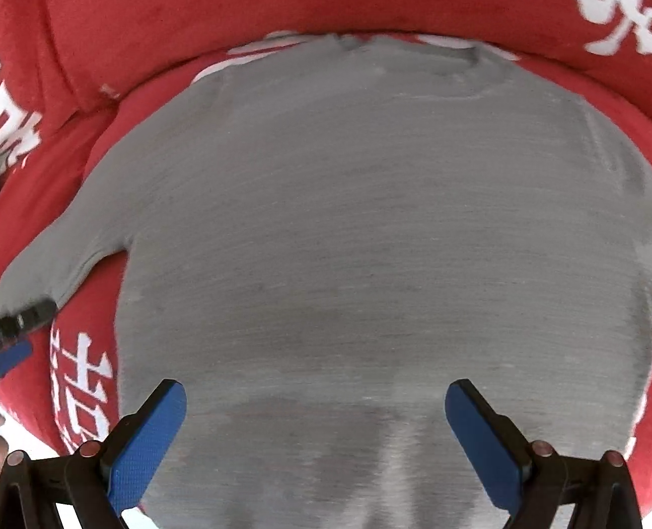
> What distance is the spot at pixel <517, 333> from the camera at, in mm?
approximately 132 mm
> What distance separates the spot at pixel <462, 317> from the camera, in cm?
approximately 14.2 cm
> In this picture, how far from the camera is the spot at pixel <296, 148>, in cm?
approximately 18.3 cm
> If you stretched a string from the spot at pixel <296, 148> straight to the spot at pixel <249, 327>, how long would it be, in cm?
approximately 11.1 cm
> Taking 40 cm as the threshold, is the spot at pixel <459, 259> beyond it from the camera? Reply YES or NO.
NO
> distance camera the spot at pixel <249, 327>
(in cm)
approximately 16.4 cm
